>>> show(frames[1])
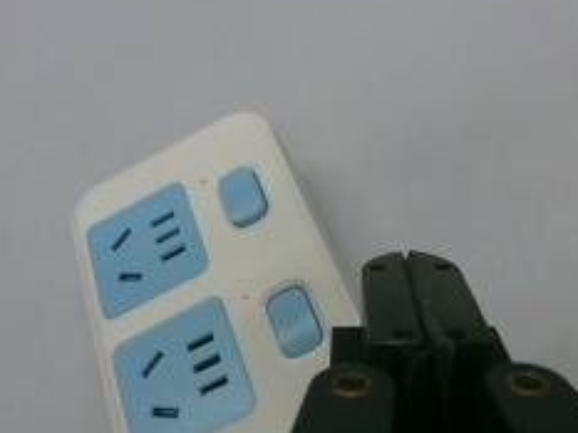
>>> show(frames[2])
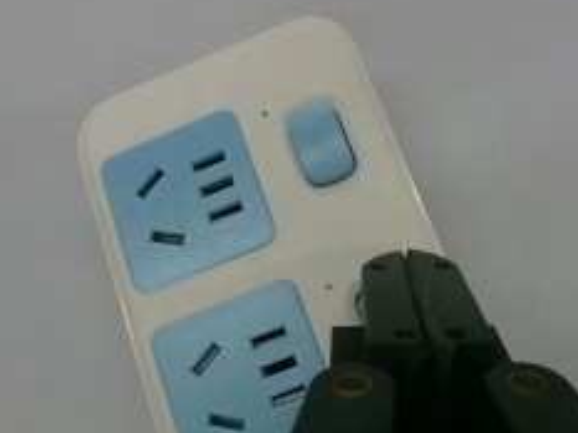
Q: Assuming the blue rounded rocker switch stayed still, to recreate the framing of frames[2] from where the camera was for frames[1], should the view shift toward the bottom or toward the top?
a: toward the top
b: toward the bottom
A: b
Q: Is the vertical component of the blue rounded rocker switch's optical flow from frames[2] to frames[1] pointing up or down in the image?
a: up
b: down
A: b
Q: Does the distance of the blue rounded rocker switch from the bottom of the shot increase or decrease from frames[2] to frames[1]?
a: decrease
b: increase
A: a
